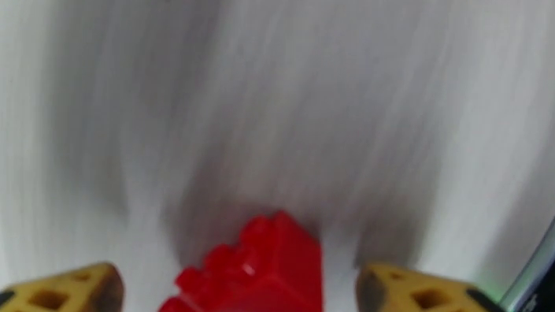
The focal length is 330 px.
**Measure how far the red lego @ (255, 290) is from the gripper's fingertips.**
Approx. 0.026m.

